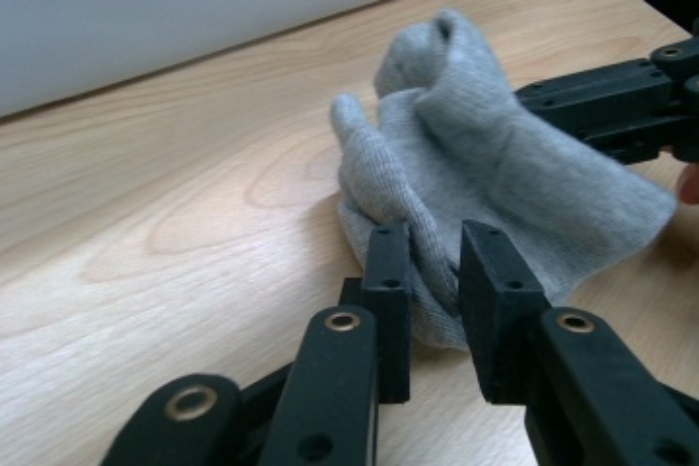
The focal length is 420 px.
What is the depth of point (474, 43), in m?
0.098
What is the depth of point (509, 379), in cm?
7.1
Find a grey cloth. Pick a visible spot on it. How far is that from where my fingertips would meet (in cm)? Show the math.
Where the fingertips would meet: at (430, 261), depth ≈ 11.4 cm
Grey cloth: at (459, 160), depth ≈ 10.1 cm
Forward = object depth - fingertip depth = 10.1 - 11.4 = -1.3 cm
Right of the fingertips ≈ 0.6 cm
Down from the fingertips ≈ -2.5 cm
Distance = sqrt(forward^2 + right^2 + down^2) = sqrt((-1.3)^2 + 0.6^2 + (-2.5)^2) = 2.9 cm
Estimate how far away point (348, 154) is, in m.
0.096
